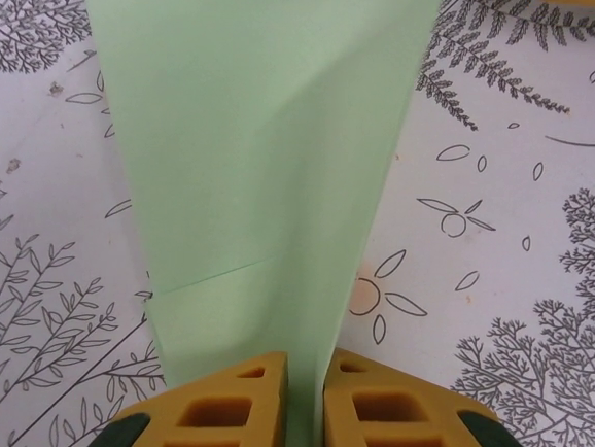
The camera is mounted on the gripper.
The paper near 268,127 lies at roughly 11.3 cm from the camera.
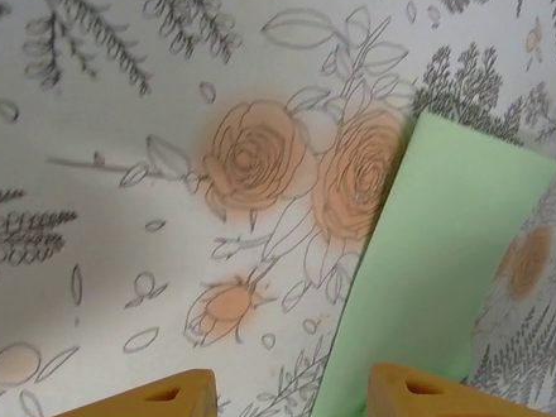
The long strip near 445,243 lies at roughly 18.4 cm from the camera.
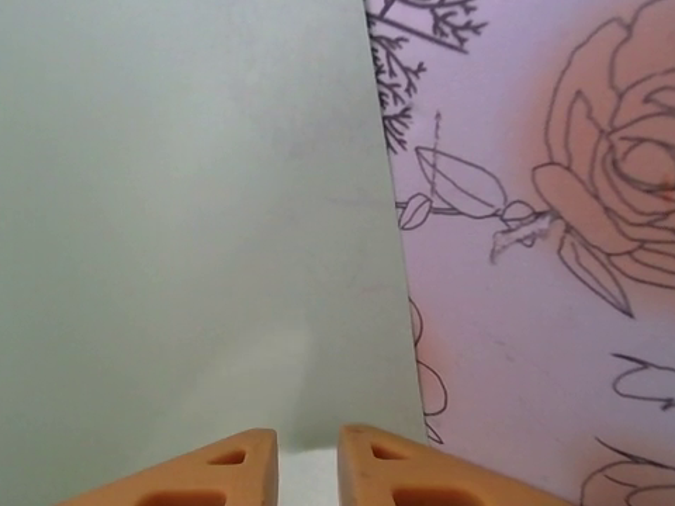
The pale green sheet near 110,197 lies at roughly 9.9 cm from the camera.
